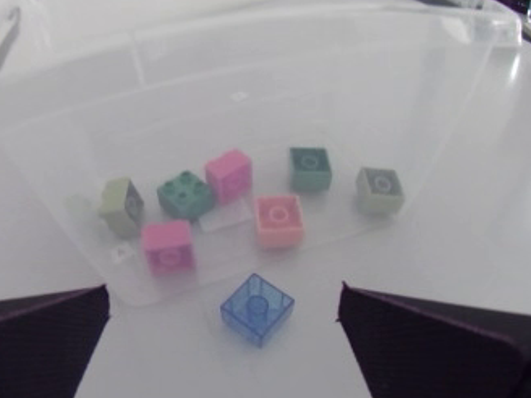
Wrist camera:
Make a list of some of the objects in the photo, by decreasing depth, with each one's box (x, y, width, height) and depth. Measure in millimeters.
green toy block: [356, 168, 49, 47]; 227 mm
pink toy block: [256, 196, 48, 53]; 213 mm
blue transparent toy block: [220, 273, 75, 75]; 206 mm
pink toy block: [141, 220, 53, 55]; 193 mm
green toy block: [290, 147, 42, 46]; 180 mm
green toy block: [157, 171, 58, 49]; 168 mm
pink toy block: [204, 149, 49, 55]; 165 mm
green toy block: [99, 178, 45, 60]; 155 mm

